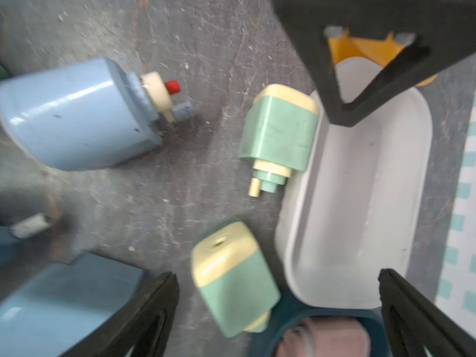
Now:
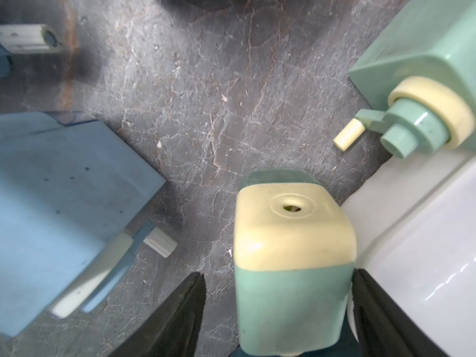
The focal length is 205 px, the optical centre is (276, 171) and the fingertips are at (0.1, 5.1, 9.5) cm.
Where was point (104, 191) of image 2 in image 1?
[109, 289]
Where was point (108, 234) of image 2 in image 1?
[120, 309]
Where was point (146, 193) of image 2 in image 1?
[133, 281]
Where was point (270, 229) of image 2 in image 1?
[207, 260]
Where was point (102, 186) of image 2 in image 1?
[106, 287]
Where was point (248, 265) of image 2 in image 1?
[205, 284]
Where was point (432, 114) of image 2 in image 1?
[271, 173]
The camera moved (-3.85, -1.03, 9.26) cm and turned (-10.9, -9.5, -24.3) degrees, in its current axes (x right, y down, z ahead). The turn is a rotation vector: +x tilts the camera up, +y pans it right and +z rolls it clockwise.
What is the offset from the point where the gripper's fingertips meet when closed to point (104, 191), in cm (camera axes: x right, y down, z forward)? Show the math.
Match in image 1: (109, 289)
Lens distortion: small
Corrected for the turn = (109, 289) rotated by (10.9, 9.5, 24.3) degrees = (145, 175)
Disparity in x = 145 - 104 = 41 px
Pixels from centre = 145 - 276 = -131 px
Depth = (focal length * move right - pixels from centre * move ahead) / disparity = (205 * (-3.85) - (-131) * 9.26) / 41 = (-789.25 - (-1213.06)) / 41 = 423.81 / 41 = 10.3 cm
Right of the camera = (x - centre x) * depth / focal length = (104 - 276) * 10.3 / 205 = -8.6 cm
Down from the camera = (y - centre y) * depth / focal length = (191 - 171) * 10.3 / 205 = 1.0 cm
From the fingertips = (right, down, depth) - fingertips = (-8.6, 1.0, 10.3) - (0.1, 5.1, 9.5) = (-8.7, -4.1, 0.8) cm
Is that point where the fingertips would close? no
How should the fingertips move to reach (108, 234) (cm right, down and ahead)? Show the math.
Match in image 1: (120, 309)
Lens distortion: small, but non-square pixels can throw off triangulation
Depth by eye ~ 8.5 cm
Right of the camera ~ -7.0 cm
Down from the camera ~ 2.4 cm
From the fingertips = (right, down, depth) - fingertips = (-7.0, 2.4, 8.5) - (0.1, 5.1, 9.5) = (-7.1, -2.7, -1.0) cm
Is that point where the fingertips would close? no
